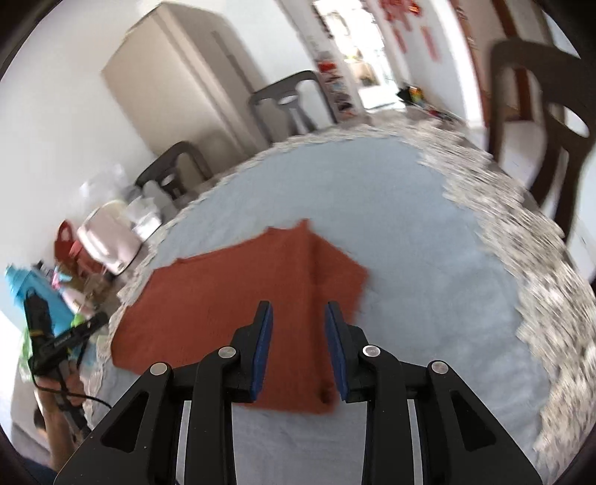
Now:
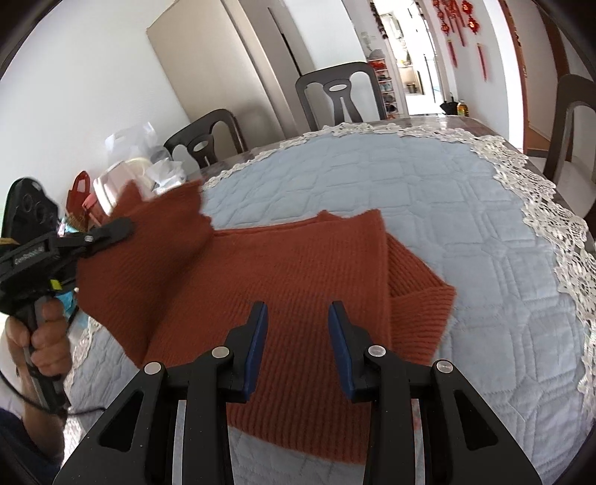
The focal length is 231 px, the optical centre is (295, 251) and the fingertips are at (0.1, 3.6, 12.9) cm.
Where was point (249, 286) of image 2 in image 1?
[217, 301]
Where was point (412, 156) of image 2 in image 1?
[350, 160]
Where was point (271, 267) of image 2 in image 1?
[232, 283]
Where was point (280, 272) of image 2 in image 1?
[239, 285]
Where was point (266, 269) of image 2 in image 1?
[229, 285]
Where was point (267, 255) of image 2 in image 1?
[228, 273]
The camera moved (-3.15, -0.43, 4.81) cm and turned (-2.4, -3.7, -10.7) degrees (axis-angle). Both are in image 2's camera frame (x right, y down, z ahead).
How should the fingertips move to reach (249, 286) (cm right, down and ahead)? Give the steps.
In image 1: (217, 301)
Lens distortion: too large to triangulate
Estimated depth ≈ 17.1 cm
Right of the camera = (x - centre x) · depth / focal length = (249 - 295) · 17.1 / 231 = -3.4 cm
Down from the camera = (y - centre y) · depth / focal length = (286 - 251) · 17.1 / 231 = 2.6 cm
Offset = (right, down, depth) - fingertips = (-3.4, 2.6, 17.1) - (0.1, 3.6, 12.9) = (-3.5, -1.0, 4.2) cm
Is that point where the fingertips would close? no
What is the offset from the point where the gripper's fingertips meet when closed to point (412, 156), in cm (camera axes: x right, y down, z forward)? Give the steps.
In image 1: (350, 160)
Lens distortion: too large to triangulate
Estimated depth ≈ 26.6 cm
Right of the camera ≈ 15.9 cm
Down from the camera ≈ -12.8 cm
Offset = (right, down, depth) - fingertips = (15.9, -12.8, 26.6) - (0.1, 3.6, 12.9) = (15.8, -16.4, 13.7) cm
Is that point where the fingertips would close? no
